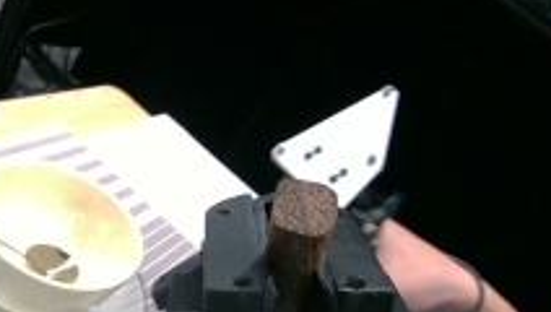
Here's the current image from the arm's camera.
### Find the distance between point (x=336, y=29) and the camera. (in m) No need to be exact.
It's about 1.39 m away.

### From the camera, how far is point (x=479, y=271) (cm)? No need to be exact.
It's about 137 cm away.

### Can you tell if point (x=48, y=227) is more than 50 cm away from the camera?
Nope

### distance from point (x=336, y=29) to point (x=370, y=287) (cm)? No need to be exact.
That's roughly 135 cm.

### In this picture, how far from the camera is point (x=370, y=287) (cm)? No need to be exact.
It's about 8 cm away.

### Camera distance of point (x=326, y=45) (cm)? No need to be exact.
I'd estimate 140 cm.

